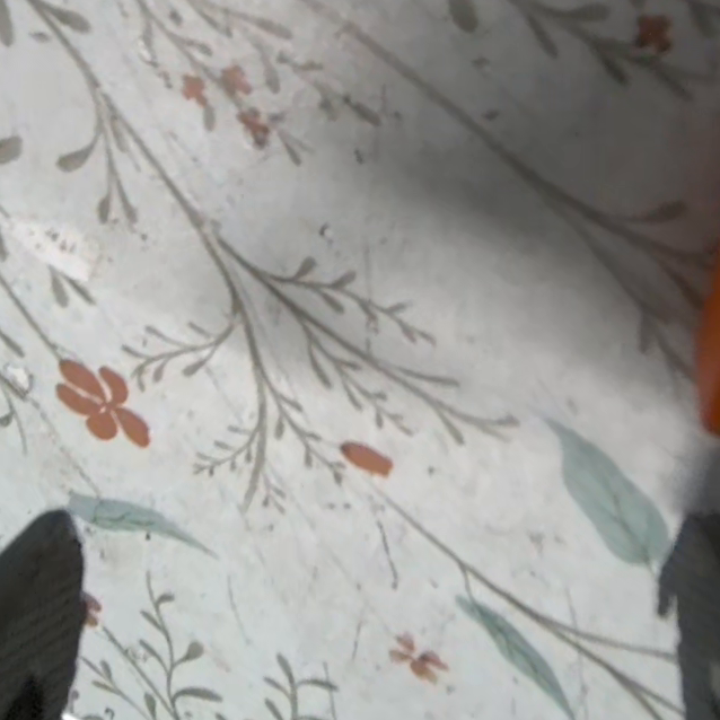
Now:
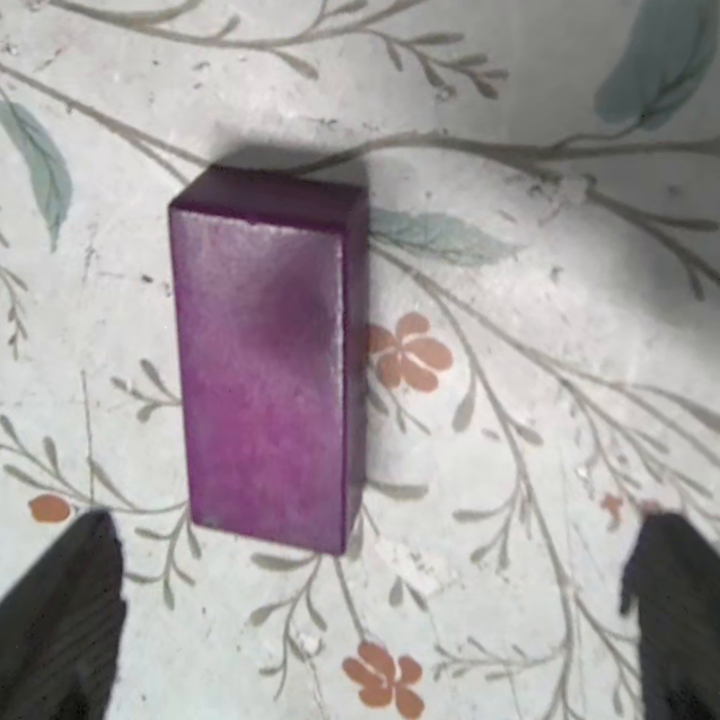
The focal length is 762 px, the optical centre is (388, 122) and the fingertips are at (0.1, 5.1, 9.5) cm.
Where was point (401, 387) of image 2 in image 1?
out of view
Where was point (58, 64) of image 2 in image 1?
out of view
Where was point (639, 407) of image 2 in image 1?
out of view
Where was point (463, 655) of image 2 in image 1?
[150, 350]
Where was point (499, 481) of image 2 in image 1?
[75, 98]
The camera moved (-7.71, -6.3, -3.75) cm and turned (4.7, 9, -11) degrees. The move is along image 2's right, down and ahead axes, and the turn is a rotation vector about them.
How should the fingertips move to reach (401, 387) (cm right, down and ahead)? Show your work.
Match in image 1: out of view, so can't triangulate
Estimated depth ≈ 13.2 cm
Right of the camera ≈ 0.2 cm
Down from the camera ≈ 4.3 cm
From the fingertips = (right, down, depth) - fingertips = (0.2, 4.3, 13.2) - (0.1, 5.1, 9.5) = (0.1, -0.8, 3.7) cm
Between the fingers? no
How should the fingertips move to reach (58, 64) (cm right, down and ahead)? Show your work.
Match in image 1: out of view, so can't triangulate
Estimated depth ≈ 12.9 cm
Right of the camera = (x - centre x) × depth / focal length = (58 - 388) × 12.9 / 762 = -5.6 cm
Down from the camera = (y - centre y) × depth / focal length = (64 - 122) × 12.9 / 762 = -1.0 cm
From the fingertips = (right, down, depth) - fingertips = (-5.6, -1.0, 12.9) - (0.1, 5.1, 9.5) = (-5.7, -6.1, 3.4) cm
Between the fingers? no
